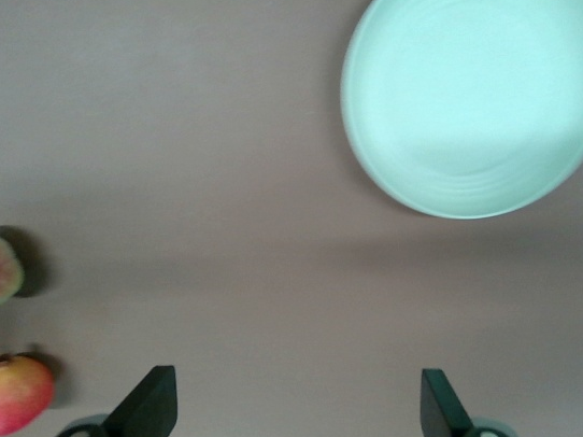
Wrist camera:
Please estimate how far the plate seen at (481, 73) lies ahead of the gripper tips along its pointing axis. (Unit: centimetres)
Roughly 22.4 centimetres.
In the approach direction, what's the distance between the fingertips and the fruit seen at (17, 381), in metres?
Roughly 0.256 metres.
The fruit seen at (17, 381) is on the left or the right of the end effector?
Left.
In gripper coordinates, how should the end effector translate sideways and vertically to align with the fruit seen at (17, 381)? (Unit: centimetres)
Left by 31.2 centimetres / down by 13.2 centimetres.
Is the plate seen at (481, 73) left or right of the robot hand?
Right.
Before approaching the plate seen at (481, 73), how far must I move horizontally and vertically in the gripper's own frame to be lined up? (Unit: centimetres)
Right by 14.8 centimetres / up by 17.1 centimetres.
